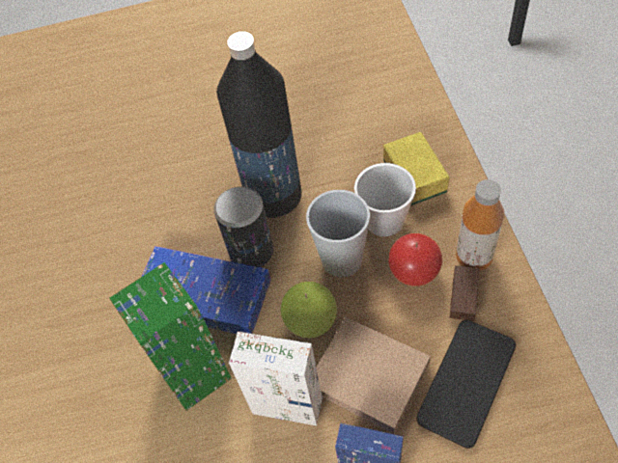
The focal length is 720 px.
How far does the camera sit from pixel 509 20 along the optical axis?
7.636 ft

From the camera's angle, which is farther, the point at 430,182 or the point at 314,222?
the point at 430,182

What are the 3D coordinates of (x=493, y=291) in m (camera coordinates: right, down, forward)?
(0.251, 0.082, 0.981)

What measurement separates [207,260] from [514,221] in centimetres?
114.5

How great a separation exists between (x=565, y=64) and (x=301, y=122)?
4.405 ft

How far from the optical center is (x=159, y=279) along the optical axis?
784 millimetres

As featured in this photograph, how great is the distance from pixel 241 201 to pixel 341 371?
0.258 meters

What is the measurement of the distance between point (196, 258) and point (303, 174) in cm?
22.4

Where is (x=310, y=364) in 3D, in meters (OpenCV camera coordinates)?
(0.001, 0.146, 0.788)

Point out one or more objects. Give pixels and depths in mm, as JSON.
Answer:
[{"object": "sponge", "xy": [419, 165], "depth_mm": 1060}, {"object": "box", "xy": [217, 287], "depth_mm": 983}]

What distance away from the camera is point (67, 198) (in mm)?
1132

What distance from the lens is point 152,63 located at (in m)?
1.282

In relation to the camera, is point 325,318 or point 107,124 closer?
point 325,318

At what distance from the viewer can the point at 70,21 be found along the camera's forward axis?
4.474ft

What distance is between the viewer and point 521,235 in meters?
1.893

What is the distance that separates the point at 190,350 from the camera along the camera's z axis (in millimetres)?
822

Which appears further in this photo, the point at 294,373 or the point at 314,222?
the point at 314,222

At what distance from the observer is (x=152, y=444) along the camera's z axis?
906 mm
